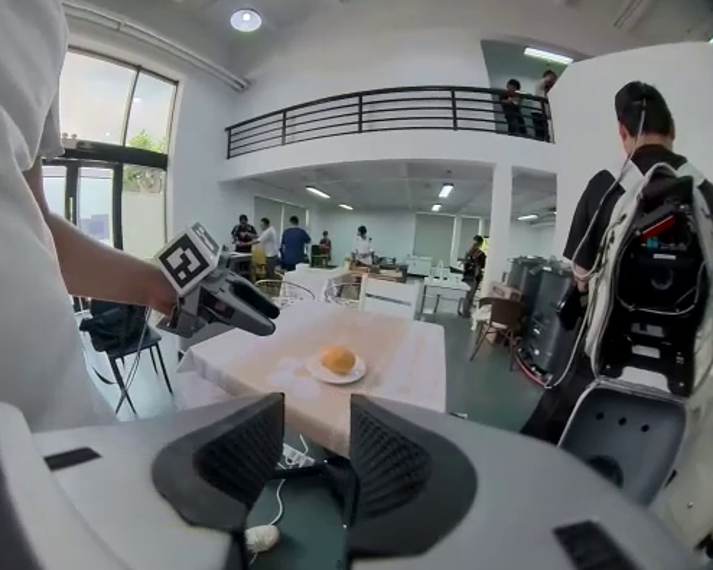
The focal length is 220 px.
Assess if the plate near [335, 378] is at a larger distance from the camera than the spot at [325, 130]. (Y/N)
Answer:
N
What depth would a depth sensor at the camera report for the spot at [452, 375] (m)? Round it.
Answer:
The spot at [452, 375] lies at roughly 1.8 m from the camera.
Find the distance between the plate near [335, 378] and the spot at [355, 120]. Use m. Round it.
Answer:
Going straight from the plate near [335, 378] to the spot at [355, 120] covers 3.9 m.
how far past the spot at [505, 250] is the spot at [244, 195], depth-wise
Use m. Round it.
Answer:
From the camera, the spot at [244, 195] is more distant than the spot at [505, 250] by 1.8 m.
Need to know the nearer one: the spot at [468, 373] or the spot at [355, 120].
Answer:
Weighing the spot at [468, 373] against the spot at [355, 120] for camera distance, the nearer is the spot at [468, 373].
